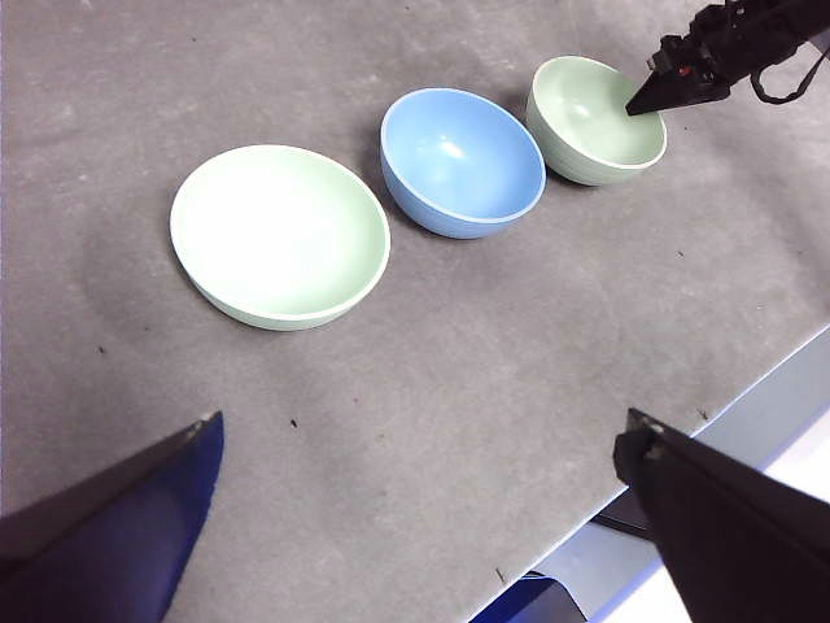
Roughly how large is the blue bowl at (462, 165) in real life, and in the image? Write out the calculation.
Actual size ≈ 13.5 cm
Edges: (381, 163), (544, 163)
Size in pixels = 544 - 381 = 163 px
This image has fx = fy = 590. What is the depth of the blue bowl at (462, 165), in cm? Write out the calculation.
Depth = focal length · actual size / size in pixels = 590 · 13.5 / 163 = 48.9 cm
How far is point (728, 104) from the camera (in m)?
0.71
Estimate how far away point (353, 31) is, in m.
0.58
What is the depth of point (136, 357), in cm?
36.8
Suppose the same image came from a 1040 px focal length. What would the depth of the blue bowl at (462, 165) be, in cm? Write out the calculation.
Depth = focal length · actual size / size in pixels = 1040 · 13.5 / 163 = 86.1 cm
